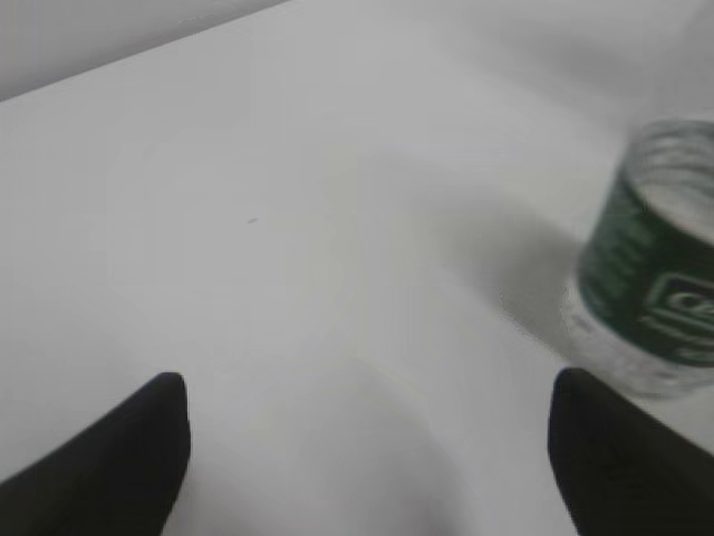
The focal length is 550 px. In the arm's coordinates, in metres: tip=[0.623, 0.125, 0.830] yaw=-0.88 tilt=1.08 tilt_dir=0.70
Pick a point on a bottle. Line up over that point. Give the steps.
Bottle: pixel (656, 262)
Where the gripper would land: (368, 494)
Offset right in the image: about 0.079 m
Offset up in the image: about 0.045 m
Image right, in the arm's axes = (cos(yaw), sin(yaw)) = (cos(-0.88), sin(-0.88)) = (0.637, -0.771)
Image up, in the arm's axes = (-sin(yaw), cos(yaw)) = (0.771, 0.637)
Move = offset right * image right + offset up * image up = 0.079 * (0.637, -0.771) + 0.045 * (0.771, 0.637) = (0.085, -0.032) m
Target = tip + move = (0.623, 0.125) + (0.085, -0.032) = (0.708, 0.093) m
Distance to move = sqrt(0.085^2 + (-0.032)^2) = 0.091 m
Lined up to begin with (within 0.02 m)? 0.091 >= 0.02, so no
